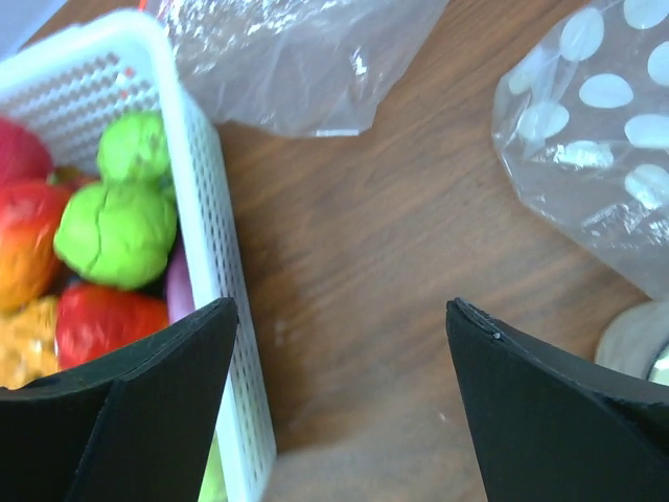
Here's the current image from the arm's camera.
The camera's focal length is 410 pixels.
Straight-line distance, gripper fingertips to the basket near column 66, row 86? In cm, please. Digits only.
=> 26.7
